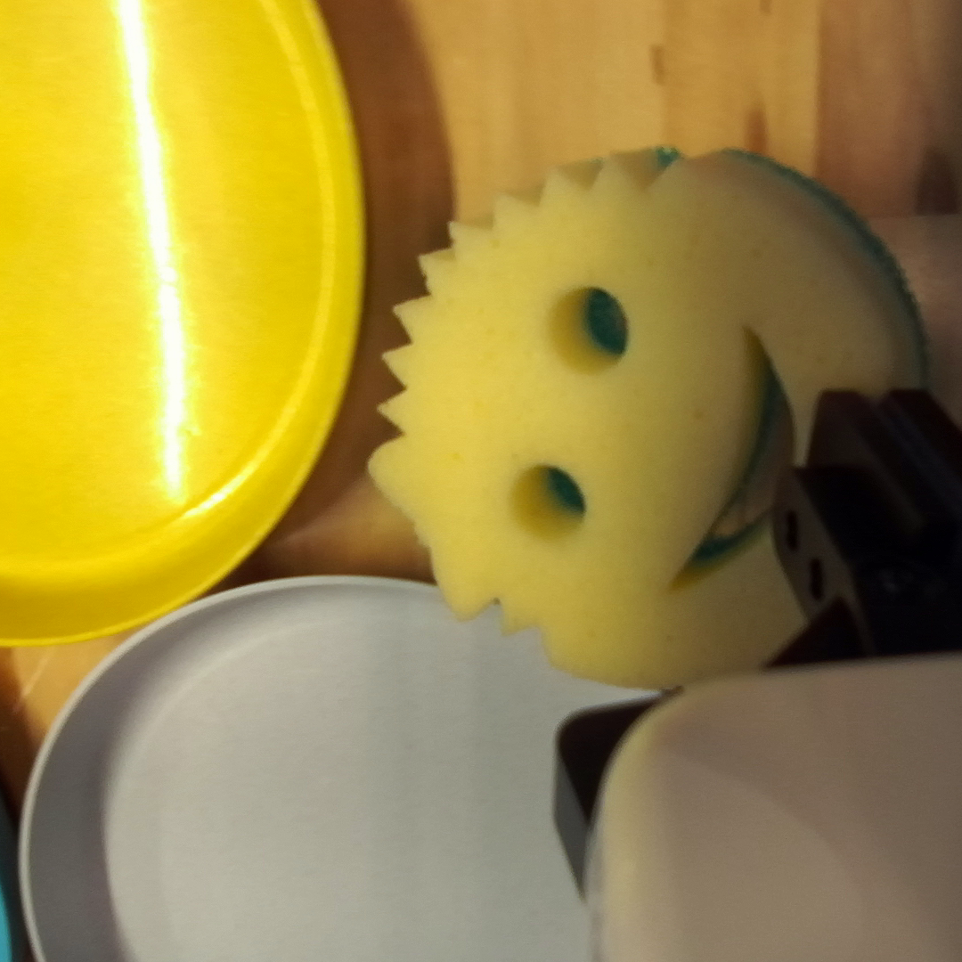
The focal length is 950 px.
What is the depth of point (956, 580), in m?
0.12
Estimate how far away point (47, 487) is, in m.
0.29
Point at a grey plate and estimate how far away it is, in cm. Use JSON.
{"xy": [287, 806], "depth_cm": 30.0}
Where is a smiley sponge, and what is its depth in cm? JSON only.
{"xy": [672, 292], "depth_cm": 15.7}
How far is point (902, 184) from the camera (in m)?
0.22
